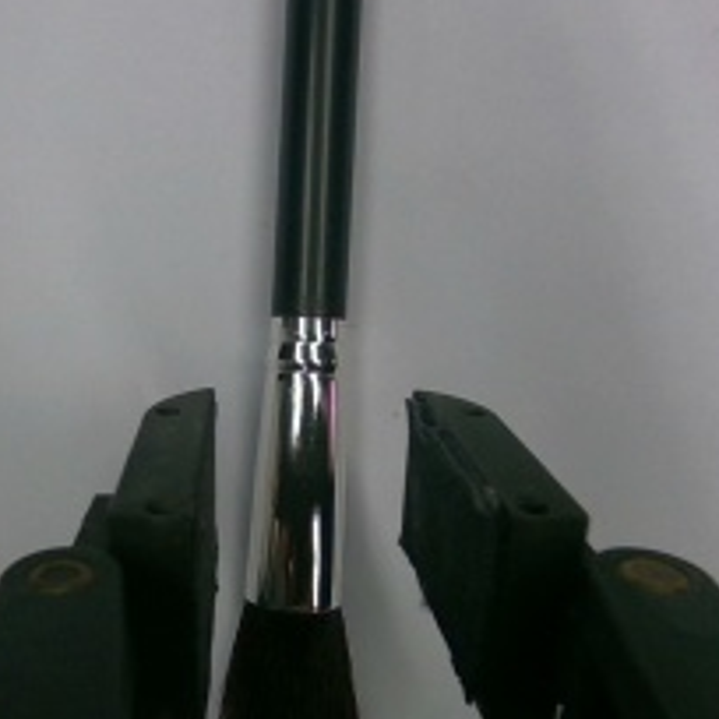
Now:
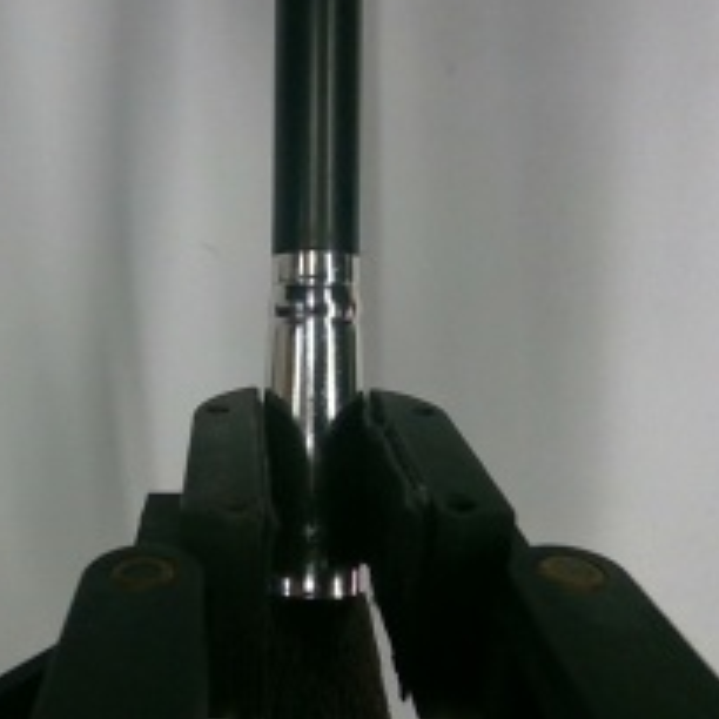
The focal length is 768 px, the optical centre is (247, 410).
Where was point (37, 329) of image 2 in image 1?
[98, 388]
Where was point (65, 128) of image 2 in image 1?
[64, 138]
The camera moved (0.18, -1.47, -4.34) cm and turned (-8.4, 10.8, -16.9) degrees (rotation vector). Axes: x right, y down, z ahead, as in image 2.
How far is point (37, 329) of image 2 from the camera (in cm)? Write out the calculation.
In image 1: (98, 388)
Lens distortion: small
Without the rotation = (98, 388) rotated by (8.4, -10.8, 16.9) degrees = (-31, 203)
Parallax in y = 203 - 329 = -126 px
Pixels from centre = 203 - 410 = -207 px
Depth = (focal length × move down - pixels from centre × move ahead) / parallax = (768 × (-1.47) - (-207) × (-4.34)) / (-126) = (-1128.96 - 898.38) / (-126) = -2027.34 / (-126) = 16.1 cm
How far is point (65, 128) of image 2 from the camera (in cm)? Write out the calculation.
In image 1: (64, 138)
Lens distortion: small
Without the rotation = (64, 138) rotated by (8.4, -10.8, 16.9) degrees = (3, -87)
Parallax in y = -87 - 128 = -215 px
Pixels from centre = -87 - 410 = -497 px
Depth = (focal length × move down - pixels from centre × move ahead) / parallax = (768 × (-1.47) - (-497) × (-4.34)) / (-215) = (-1128.96 - 2156.98) / (-215) = -3285.94 / (-215) = 15.3 cm
